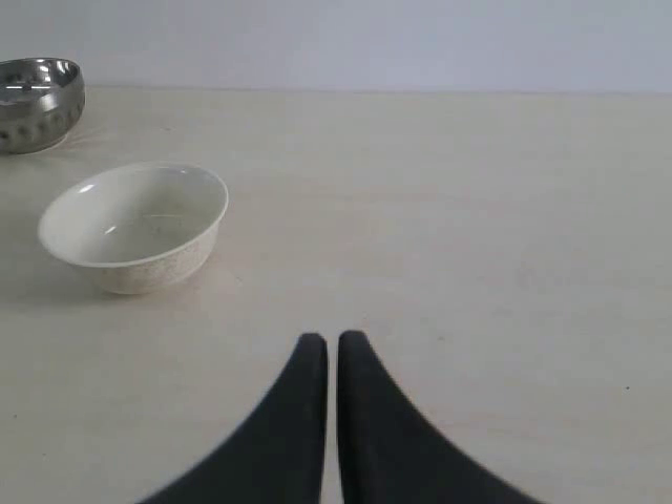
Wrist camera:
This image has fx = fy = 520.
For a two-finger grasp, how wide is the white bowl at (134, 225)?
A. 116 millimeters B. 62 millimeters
A
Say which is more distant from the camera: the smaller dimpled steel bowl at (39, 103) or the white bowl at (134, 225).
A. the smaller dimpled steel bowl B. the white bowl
A
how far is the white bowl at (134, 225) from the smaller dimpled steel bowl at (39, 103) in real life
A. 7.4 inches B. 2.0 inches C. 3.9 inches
A
